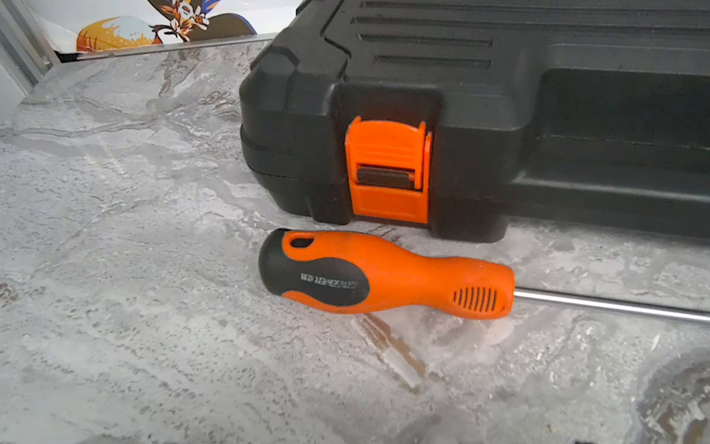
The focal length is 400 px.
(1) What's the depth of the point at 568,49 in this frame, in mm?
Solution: 165
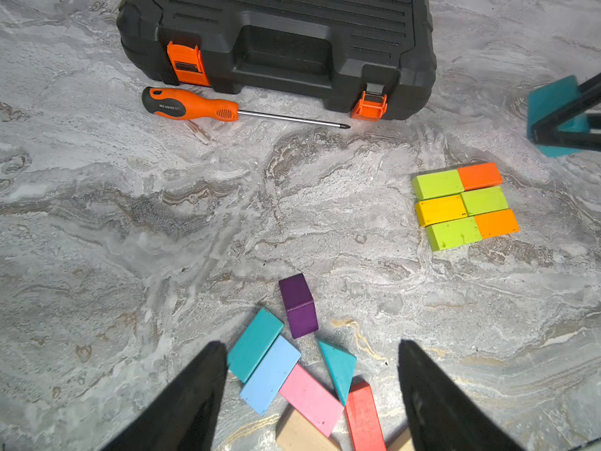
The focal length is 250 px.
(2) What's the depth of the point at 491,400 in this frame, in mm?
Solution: 271
